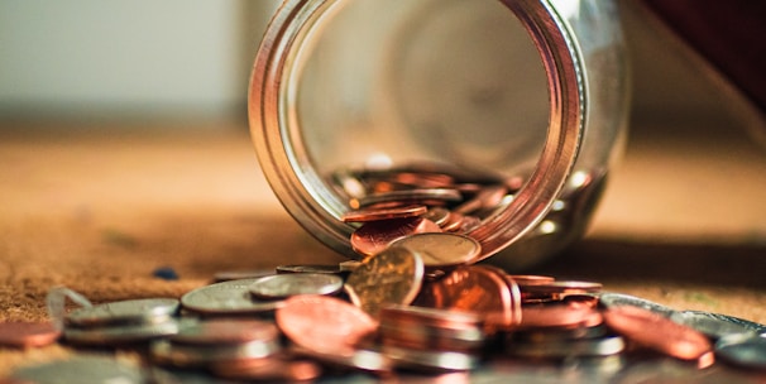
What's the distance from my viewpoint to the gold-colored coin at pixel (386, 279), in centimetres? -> roughly 23.5 centimetres
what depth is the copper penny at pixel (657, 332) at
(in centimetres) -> roughly 22.1 centimetres
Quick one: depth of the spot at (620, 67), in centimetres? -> roughly 28.7 centimetres
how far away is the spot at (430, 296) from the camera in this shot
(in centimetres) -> roughly 23.5 centimetres
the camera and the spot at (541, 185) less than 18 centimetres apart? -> no
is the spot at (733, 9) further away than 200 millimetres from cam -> yes
